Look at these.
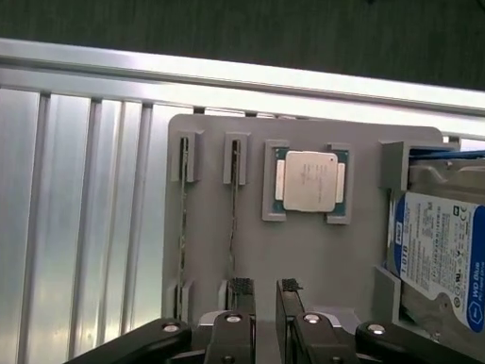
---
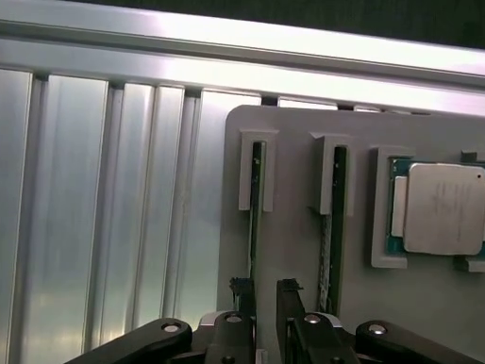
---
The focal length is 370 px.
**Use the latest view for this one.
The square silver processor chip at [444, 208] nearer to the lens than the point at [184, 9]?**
yes

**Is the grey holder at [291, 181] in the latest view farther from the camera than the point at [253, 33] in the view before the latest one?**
no

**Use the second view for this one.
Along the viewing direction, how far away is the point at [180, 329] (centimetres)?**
10.0 cm

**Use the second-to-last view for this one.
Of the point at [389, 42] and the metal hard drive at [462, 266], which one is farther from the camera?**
the point at [389, 42]

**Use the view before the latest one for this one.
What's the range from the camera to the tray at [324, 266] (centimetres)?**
28.1 cm

